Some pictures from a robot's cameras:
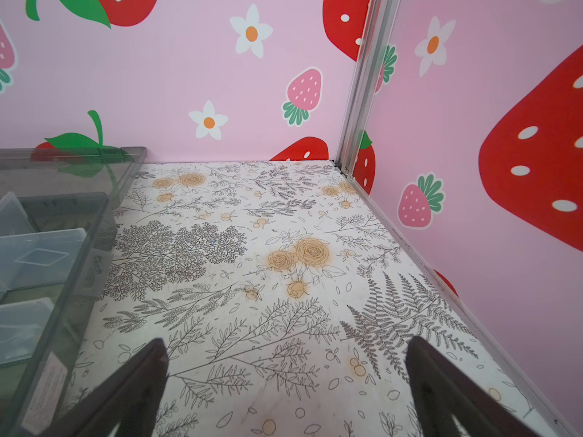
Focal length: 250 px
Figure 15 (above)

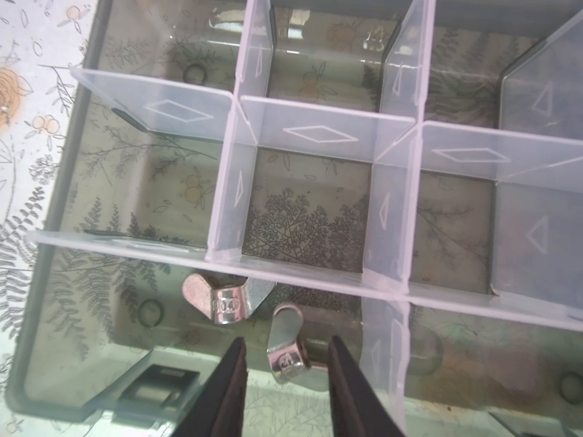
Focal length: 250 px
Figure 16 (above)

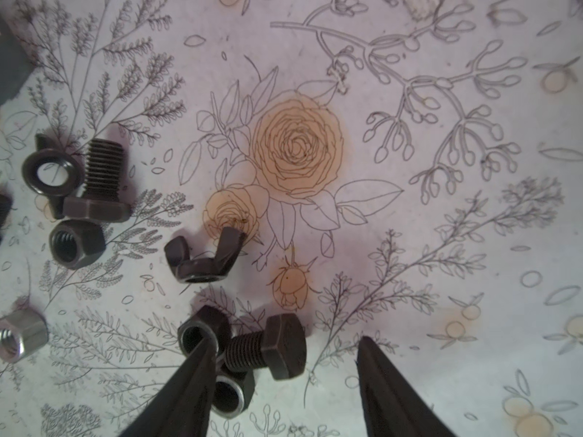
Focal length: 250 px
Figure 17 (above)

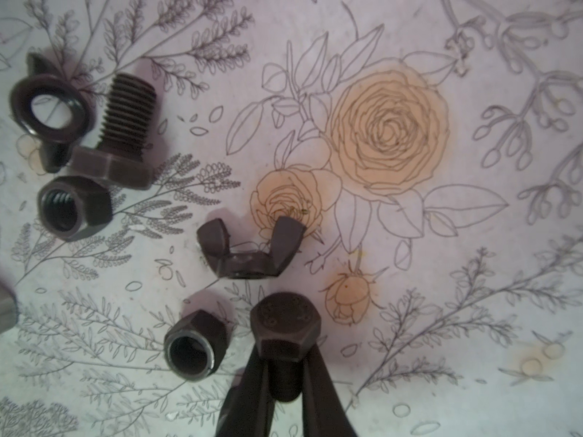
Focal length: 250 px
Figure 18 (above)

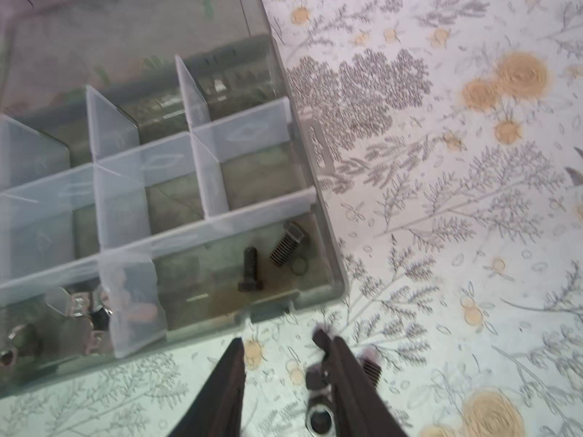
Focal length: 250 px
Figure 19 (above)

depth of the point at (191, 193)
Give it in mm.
224 millimeters
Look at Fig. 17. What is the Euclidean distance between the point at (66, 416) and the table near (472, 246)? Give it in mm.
238 millimeters
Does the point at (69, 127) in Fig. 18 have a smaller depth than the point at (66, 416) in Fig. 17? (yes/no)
Yes
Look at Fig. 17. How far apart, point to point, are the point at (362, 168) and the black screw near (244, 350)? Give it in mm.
83 millimeters
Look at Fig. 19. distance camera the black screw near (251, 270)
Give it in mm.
193 millimeters
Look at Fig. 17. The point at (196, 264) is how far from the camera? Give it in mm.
98 millimeters
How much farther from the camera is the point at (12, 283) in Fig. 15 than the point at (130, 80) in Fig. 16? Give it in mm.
106 millimeters
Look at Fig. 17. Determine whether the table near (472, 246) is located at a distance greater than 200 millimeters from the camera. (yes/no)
No
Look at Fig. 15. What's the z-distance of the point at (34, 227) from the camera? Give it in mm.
243 millimeters
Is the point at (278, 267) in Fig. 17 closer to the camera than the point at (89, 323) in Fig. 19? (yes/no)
Yes
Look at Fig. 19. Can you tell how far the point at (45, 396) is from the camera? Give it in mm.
202 millimeters
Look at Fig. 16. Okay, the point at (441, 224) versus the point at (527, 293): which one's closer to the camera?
The point at (527, 293)
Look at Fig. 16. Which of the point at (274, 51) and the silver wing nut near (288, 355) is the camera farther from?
The point at (274, 51)
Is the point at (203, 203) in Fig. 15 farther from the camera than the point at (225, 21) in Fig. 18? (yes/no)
Yes
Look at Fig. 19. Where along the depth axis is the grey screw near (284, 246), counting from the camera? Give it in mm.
192 millimeters
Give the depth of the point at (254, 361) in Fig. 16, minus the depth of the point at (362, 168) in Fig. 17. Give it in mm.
46 millimeters
